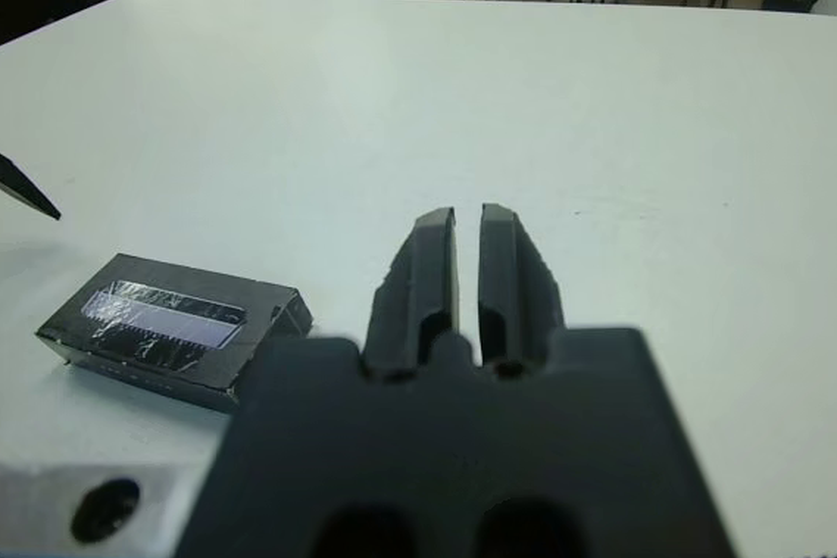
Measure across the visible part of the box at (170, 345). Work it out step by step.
True size ≈ 6.3 cm
Opposite edges: (161, 392), (186, 267)
Size in pixels = √((186 − 161)² + (392 − 267)²) = 127 px
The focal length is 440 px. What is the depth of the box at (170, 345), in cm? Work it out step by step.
Distance from the camera = focal length × true size / size in pixels = 440 × 6.3 / 127 = 21.8 cm
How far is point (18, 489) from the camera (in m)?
0.174
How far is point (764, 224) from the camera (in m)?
0.258
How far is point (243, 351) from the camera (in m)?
0.191
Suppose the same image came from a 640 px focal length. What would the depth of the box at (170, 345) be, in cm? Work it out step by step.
Distance from the camera = focal length × true size / size in pixels = 640 × 6.3 / 127 = 31.7 cm
